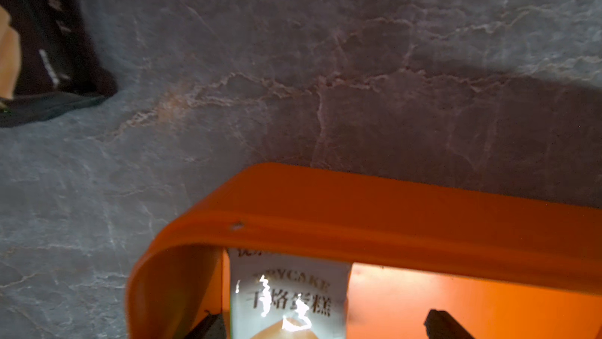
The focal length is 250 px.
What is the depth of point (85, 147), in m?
0.112
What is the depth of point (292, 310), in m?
0.088
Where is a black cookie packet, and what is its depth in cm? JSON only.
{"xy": [38, 75], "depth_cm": 9.1}
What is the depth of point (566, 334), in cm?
12.4
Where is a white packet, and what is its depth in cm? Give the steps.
Position in the image: (288, 292)
Endpoints: (231, 322), (345, 330)
Apparent span = sqrt((345 - 231)**2 + (330 - 322)**2) = 114 px
Real span ~ 4.1 cm
Depth = focal length * real span / apparent span = 250 * 4.1 / 114 = 9.0 cm
